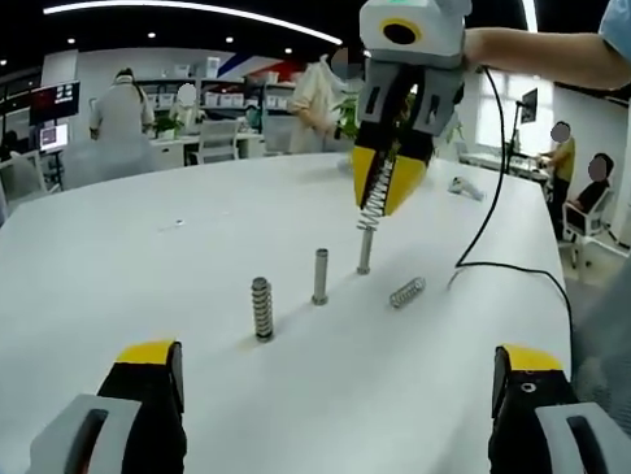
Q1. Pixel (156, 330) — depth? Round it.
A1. About 21 cm

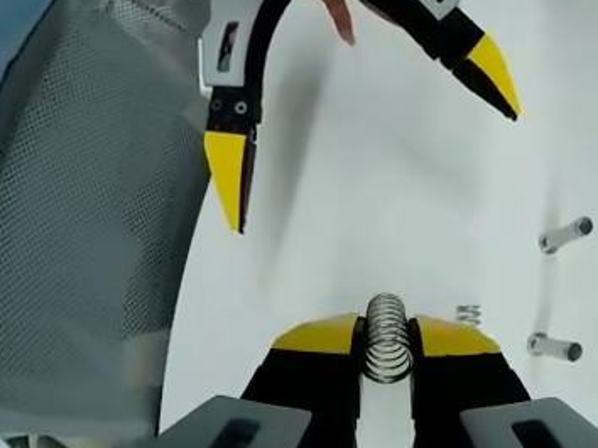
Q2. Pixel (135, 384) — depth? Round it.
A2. About 28 cm

